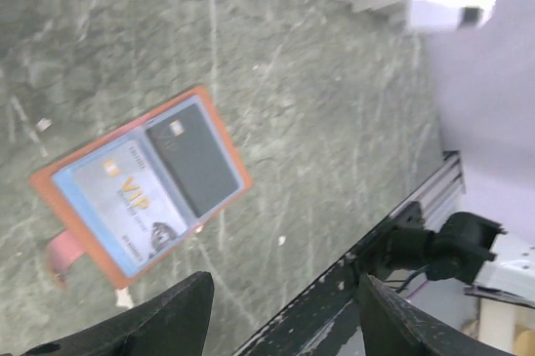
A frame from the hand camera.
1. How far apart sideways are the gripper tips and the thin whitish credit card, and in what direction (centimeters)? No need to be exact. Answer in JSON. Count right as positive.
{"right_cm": -14}
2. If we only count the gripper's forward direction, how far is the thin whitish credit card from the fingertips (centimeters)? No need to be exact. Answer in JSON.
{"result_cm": 13}
